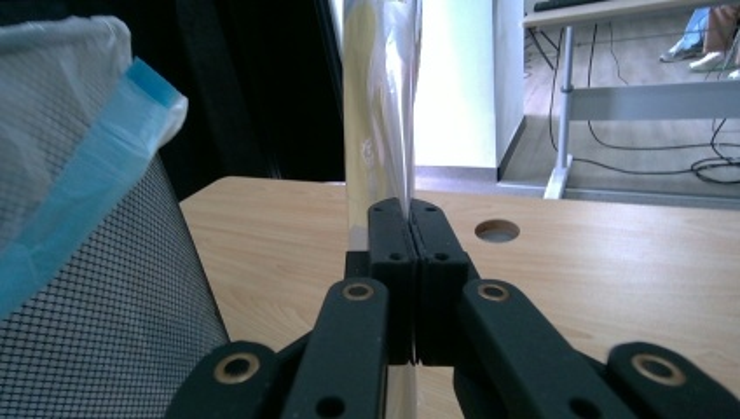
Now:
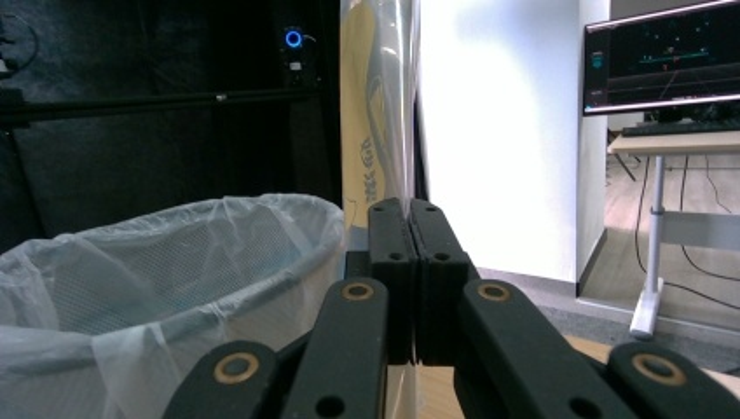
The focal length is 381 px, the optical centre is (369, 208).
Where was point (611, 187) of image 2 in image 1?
[532, 77]
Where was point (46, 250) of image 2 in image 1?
out of view
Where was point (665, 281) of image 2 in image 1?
[574, 158]
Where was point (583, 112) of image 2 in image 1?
out of view
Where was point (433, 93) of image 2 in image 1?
out of view
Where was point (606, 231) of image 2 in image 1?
[525, 119]
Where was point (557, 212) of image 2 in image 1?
[477, 99]
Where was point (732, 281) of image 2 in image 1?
[627, 151]
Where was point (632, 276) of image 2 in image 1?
[546, 157]
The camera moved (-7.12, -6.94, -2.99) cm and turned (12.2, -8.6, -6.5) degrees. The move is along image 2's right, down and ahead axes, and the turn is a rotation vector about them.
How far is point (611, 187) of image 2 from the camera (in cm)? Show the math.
In image 1: (532, 77)
Lens distortion: small
With the camera's turn undone = (532, 77) rotated by (-12.2, 8.6, 6.5) degrees = (606, 179)
Shift in y = 179 − 187 = -8 px, too small to triangulate
Estimated depth ≈ 306.4 cm
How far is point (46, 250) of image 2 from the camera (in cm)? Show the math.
In image 1: out of view, so can't triangulate
Estimated depth ≈ 27.6 cm
